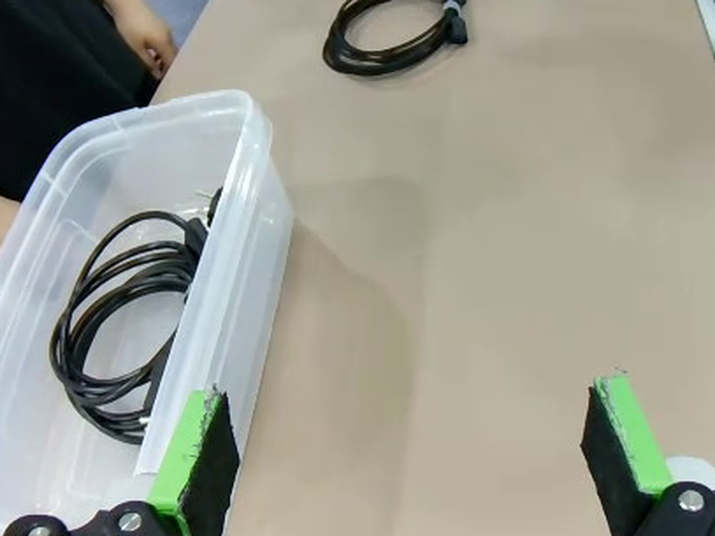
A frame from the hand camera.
### what is distance of the spot at pixel column 605, row 273 to the camera
0.402 m.

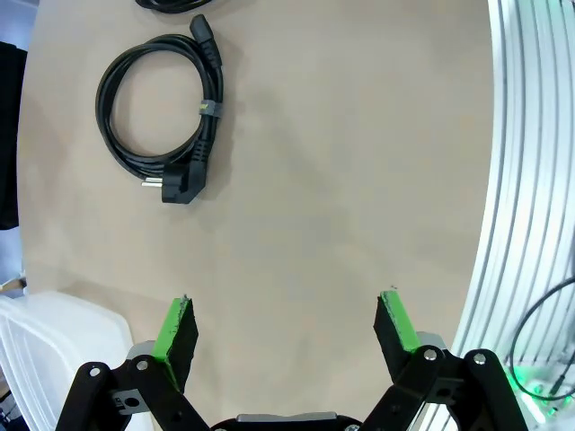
### what is distance of the spot at pixel column 492, row 368 to the camera
0.081 m.

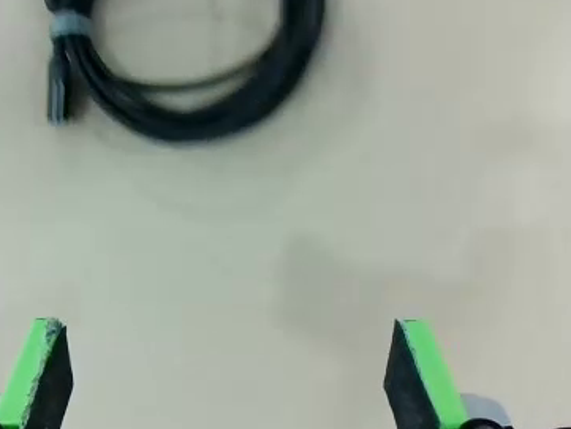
### what is distance of the spot at pixel column 253, row 257 to the camera
0.276 m.

